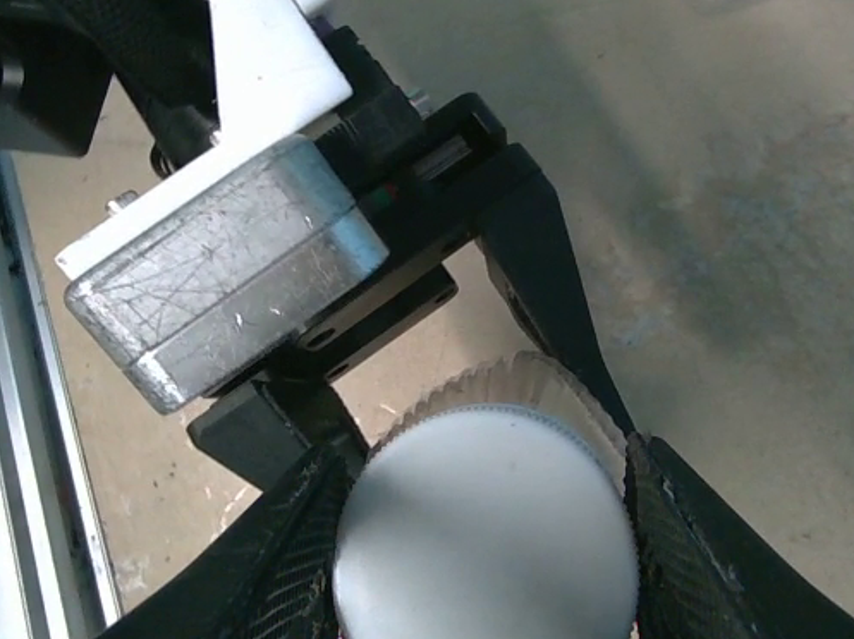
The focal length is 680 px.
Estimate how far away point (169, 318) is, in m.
0.094
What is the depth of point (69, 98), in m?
0.203
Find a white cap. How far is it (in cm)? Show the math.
Pixel: (487, 526)
Endpoints: (346, 506), (624, 506)
Apparent span = 624 − 346 = 278 px
Actual span ≈ 3.0 cm
Distance = focal length × actual span / apparent span = 680 × 3.0 / 278 = 7.3 cm
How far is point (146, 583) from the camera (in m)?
0.296
